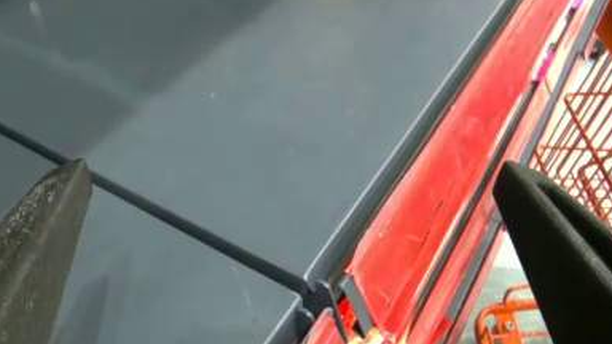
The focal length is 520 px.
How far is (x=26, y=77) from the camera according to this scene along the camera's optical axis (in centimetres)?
25.2

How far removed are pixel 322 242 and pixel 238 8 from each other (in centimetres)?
17.9

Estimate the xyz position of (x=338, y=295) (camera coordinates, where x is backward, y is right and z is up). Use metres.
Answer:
(-0.174, 0.011, -0.042)

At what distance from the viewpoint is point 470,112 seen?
0.260 m

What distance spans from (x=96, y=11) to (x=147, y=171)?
0.147 metres

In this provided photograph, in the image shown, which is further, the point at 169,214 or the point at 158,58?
the point at 158,58

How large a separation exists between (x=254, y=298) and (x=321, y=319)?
0.074 ft

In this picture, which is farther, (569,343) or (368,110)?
(368,110)

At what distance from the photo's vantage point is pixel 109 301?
16.2cm

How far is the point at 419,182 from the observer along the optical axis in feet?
0.713

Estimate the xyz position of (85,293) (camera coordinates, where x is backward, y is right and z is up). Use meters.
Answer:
(-0.163, -0.073, -0.040)

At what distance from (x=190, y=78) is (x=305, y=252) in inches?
4.69

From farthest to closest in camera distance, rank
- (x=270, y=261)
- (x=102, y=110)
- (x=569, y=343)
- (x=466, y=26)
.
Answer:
(x=466, y=26) → (x=102, y=110) → (x=270, y=261) → (x=569, y=343)

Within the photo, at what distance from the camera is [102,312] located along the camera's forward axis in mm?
159

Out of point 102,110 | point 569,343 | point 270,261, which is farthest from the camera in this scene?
point 102,110

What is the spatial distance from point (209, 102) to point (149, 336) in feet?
0.397

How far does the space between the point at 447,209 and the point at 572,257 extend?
146 mm

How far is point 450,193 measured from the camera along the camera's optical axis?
0.804 feet

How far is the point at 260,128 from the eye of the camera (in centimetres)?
23.0

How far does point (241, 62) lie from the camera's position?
0.879 feet

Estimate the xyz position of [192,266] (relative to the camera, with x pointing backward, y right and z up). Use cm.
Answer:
(-17.5, -3.9, -3.3)

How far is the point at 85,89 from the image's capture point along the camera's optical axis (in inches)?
9.67

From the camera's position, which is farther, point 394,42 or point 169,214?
point 394,42
